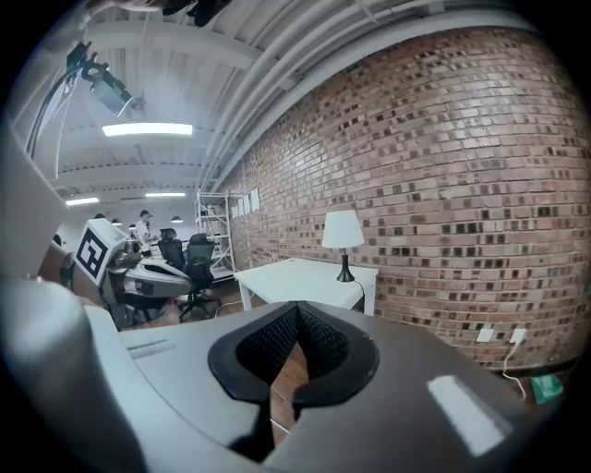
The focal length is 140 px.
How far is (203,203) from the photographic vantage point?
2757 millimetres

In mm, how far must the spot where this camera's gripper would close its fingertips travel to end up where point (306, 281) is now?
698

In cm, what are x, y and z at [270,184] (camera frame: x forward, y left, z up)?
(162.1, 31.3, 58.3)

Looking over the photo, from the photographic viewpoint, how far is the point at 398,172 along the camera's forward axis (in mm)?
663

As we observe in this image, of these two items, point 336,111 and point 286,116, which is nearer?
point 336,111

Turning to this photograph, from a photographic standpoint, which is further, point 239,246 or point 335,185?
point 239,246

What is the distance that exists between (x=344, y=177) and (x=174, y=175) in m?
4.455

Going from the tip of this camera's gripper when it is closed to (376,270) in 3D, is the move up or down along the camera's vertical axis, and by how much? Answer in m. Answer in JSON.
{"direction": "down", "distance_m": 0.185}

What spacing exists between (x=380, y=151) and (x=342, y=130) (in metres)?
0.355

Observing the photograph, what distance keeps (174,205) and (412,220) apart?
631.2 cm

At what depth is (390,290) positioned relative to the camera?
750 mm

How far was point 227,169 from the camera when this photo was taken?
2.857 metres

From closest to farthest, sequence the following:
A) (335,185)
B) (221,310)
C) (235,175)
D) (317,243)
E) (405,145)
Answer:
(405,145)
(335,185)
(317,243)
(221,310)
(235,175)

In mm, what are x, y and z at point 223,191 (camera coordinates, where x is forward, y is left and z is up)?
(3161, 1786, 1010)

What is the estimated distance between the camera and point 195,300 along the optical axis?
164.1cm

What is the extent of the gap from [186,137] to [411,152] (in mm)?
3442

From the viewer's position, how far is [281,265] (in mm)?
1142

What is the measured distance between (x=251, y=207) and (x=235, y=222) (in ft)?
2.604

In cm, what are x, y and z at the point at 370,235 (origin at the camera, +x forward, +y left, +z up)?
(83.4, -48.2, -1.8)

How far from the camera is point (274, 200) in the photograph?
1.573 metres

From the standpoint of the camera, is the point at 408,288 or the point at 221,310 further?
the point at 221,310

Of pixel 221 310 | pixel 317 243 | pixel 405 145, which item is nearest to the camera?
pixel 405 145

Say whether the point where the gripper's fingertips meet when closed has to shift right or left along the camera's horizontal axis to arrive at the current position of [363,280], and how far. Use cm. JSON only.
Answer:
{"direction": "right", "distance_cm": 36.2}

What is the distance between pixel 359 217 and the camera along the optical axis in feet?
2.886

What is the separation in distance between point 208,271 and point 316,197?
171.9 centimetres

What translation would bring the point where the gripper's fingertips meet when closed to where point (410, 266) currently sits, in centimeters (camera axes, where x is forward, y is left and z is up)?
(55.3, -66.8, -14.4)

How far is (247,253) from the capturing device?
90.98 inches
